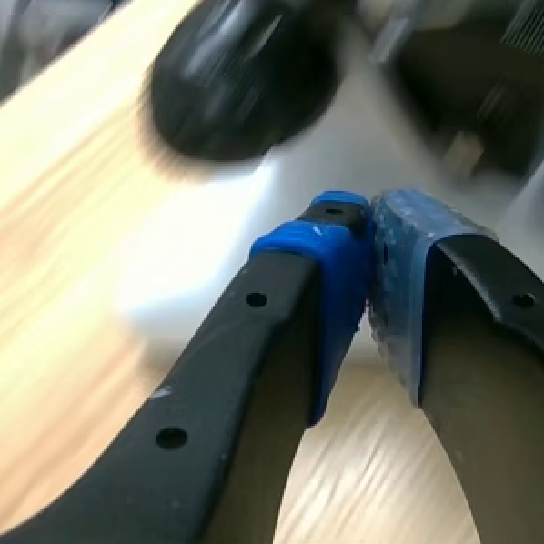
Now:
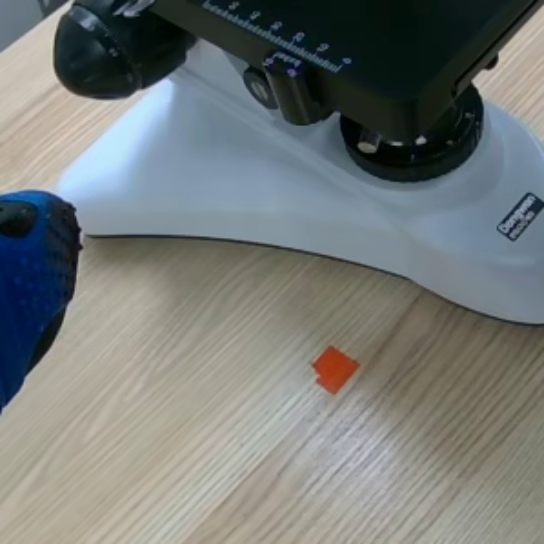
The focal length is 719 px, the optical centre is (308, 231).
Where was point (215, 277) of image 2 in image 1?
[343, 404]
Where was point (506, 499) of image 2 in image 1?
out of view
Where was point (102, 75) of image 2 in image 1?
[227, 139]
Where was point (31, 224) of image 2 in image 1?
on the gripper
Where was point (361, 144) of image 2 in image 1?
out of view
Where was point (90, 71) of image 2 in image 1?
[209, 134]
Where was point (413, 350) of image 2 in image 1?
out of view
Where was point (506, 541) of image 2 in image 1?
out of view
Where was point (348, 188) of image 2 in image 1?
out of view
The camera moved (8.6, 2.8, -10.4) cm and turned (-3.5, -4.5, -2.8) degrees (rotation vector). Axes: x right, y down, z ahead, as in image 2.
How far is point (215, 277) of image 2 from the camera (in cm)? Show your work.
Same point in image 1: (343, 404)
Lens distortion: small
Corrected for the turn = (343, 404) rotated by (3.5, 4.5, 2.8) degrees = (392, 362)
Disparity in x = 392 - 215 = 177 px
Pixels from centre = 392 - 308 = 84 px
Depth = (focal length · move right - pixels from centre · move ahead) / disparity = (719 · 8.6 - 84 · (-10.4)) / 177 = (6183.4 - (-873.6)) / 177 = 7057 / 177 = 39.9 cm
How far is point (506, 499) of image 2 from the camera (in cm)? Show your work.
Same point in image 1: out of view, so can't triangulate
Depth ≈ 30.4 cm
